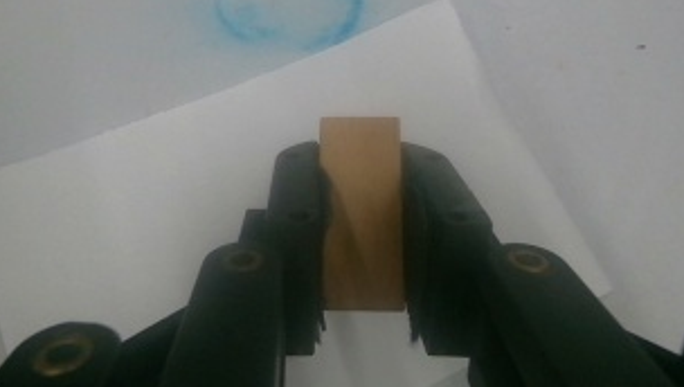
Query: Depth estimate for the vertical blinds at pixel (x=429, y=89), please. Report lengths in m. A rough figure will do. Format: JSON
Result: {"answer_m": null}
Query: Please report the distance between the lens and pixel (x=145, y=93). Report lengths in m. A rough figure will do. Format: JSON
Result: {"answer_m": 0.14}
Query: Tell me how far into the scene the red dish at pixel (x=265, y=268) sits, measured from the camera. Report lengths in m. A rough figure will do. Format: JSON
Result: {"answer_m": null}
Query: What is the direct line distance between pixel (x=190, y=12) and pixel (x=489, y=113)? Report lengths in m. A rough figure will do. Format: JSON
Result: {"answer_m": 0.10}
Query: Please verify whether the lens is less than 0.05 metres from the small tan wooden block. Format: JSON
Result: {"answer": false}
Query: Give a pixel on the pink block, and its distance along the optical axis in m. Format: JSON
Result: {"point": null, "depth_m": null}
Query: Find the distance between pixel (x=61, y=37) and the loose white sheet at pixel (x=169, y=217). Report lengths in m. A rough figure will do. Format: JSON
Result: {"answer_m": 0.07}
